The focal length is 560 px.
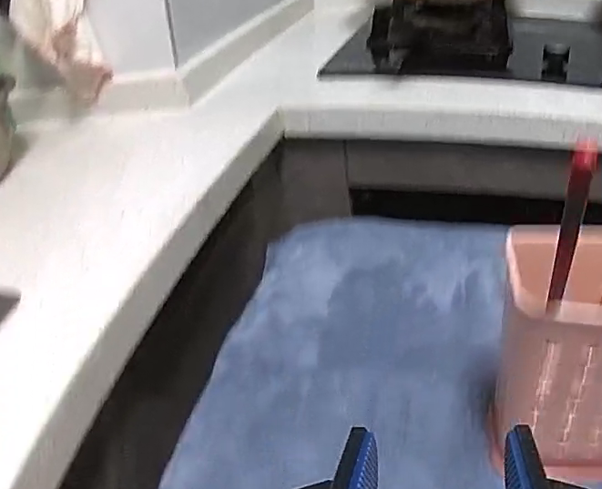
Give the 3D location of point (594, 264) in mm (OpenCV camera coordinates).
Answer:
(158, 9, 275)

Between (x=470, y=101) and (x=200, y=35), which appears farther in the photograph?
(x=200, y=35)

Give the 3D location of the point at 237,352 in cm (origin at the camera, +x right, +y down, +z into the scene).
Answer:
(-5.2, 8.4, 43.9)

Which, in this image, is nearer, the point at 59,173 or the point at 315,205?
the point at 59,173

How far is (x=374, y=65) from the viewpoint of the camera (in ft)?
2.535

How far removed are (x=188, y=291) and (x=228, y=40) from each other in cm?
46.5

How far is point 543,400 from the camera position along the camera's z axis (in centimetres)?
26.4

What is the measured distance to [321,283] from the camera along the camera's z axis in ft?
1.611

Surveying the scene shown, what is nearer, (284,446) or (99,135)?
(284,446)

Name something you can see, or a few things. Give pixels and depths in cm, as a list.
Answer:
- blue mat (402, 342): 42.1 cm
- stove counter (529, 115): 61.0 cm

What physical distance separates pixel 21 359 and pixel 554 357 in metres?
0.366

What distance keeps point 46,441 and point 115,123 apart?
20.48 inches

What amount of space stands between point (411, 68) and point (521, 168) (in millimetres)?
216

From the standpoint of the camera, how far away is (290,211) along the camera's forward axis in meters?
0.802

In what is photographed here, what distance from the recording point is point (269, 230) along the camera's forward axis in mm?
735

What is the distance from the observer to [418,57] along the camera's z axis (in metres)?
0.795

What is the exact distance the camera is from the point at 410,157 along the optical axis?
2.296 feet

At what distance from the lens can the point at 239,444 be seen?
0.369 meters
